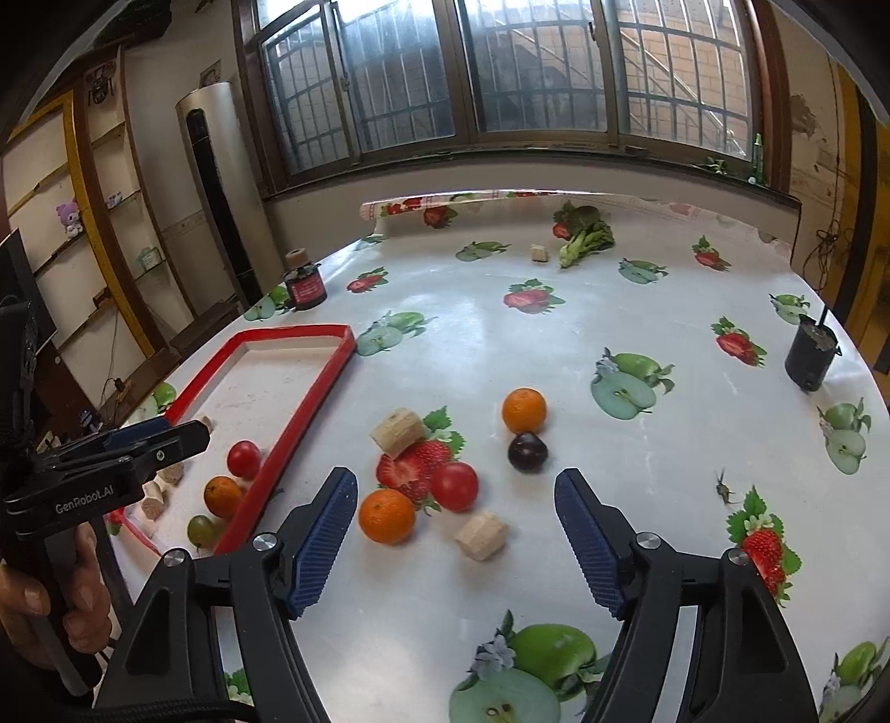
Operator: A curtain drawn sideways across the camera's view hides the dark plum sooner than the orange at column 386, row 515. Was it drawn from the left or right?
Robot: right
Operator: If you average the pixel positions of the orange at column 386, row 515 and the dark plum, is the result to the right or left of the orange at column 386, row 515?
Robot: right
